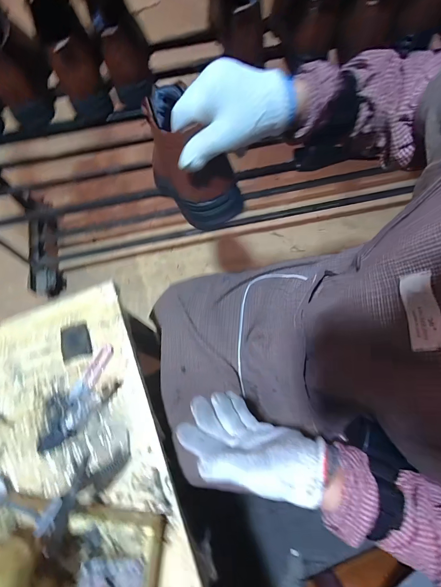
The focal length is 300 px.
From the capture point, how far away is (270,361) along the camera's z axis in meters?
0.501

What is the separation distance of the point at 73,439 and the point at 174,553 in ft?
0.694

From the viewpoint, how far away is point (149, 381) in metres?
0.896

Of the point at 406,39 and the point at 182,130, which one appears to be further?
the point at 406,39

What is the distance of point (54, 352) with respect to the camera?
19.55 inches

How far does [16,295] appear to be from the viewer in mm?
1146

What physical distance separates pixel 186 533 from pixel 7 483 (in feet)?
0.876

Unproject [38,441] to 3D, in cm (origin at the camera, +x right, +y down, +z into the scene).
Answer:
(-27.7, 22.6, 45.2)

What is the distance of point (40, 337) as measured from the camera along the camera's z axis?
0.502 m

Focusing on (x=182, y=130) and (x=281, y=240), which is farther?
(x=281, y=240)

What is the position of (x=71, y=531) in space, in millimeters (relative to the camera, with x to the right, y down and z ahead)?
(-182, 290, 361)

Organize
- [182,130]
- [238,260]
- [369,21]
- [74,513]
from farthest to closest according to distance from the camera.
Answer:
[238,260], [369,21], [74,513], [182,130]

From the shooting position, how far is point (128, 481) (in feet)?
1.419

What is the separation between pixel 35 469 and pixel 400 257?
55.1cm

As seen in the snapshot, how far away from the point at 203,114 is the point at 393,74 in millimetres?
221

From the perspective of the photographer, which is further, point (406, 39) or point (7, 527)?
point (406, 39)

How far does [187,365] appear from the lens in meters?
0.535

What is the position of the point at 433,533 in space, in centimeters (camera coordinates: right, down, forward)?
(19.3, 21.8, 26.8)

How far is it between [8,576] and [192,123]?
1.500ft

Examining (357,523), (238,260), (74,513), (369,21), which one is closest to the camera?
(357,523)

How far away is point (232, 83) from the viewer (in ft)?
0.992

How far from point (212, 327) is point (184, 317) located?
0.184ft

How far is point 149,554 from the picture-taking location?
34.9 centimetres
